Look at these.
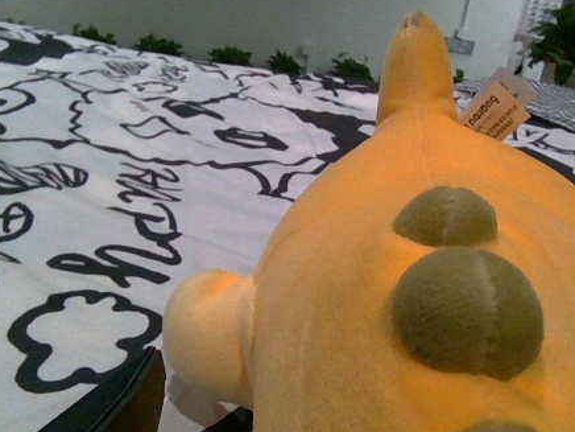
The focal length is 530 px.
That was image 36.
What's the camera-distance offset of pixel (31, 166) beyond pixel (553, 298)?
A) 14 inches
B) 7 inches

A) 14 inches

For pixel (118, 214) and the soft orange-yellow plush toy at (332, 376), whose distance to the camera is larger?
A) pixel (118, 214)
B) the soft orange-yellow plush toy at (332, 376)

A) pixel (118, 214)

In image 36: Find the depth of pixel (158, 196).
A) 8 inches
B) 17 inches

B) 17 inches

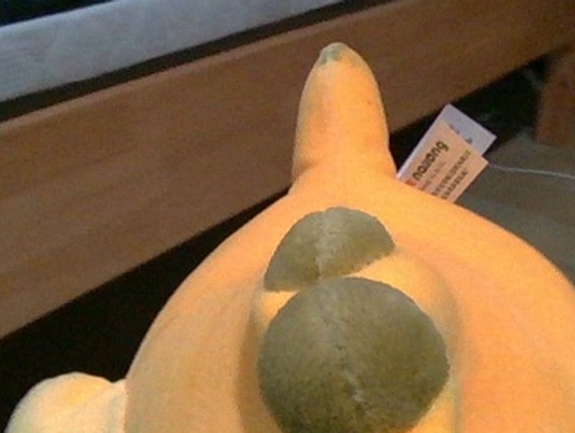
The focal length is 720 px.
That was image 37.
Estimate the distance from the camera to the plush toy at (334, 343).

3 inches

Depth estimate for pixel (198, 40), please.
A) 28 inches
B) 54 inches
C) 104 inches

A) 28 inches

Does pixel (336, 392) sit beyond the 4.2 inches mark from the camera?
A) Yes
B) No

B) No

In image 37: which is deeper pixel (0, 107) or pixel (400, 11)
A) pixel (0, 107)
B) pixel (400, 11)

B) pixel (400, 11)

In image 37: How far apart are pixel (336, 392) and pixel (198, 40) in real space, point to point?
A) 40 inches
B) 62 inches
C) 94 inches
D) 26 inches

D) 26 inches

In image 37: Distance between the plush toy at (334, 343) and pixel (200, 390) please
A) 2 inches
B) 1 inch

A) 2 inches

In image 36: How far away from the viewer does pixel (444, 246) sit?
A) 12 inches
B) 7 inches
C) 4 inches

C) 4 inches

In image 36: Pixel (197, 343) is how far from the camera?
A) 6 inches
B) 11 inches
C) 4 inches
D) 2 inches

A) 6 inches

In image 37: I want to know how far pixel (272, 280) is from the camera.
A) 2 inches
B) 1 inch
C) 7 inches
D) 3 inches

D) 3 inches

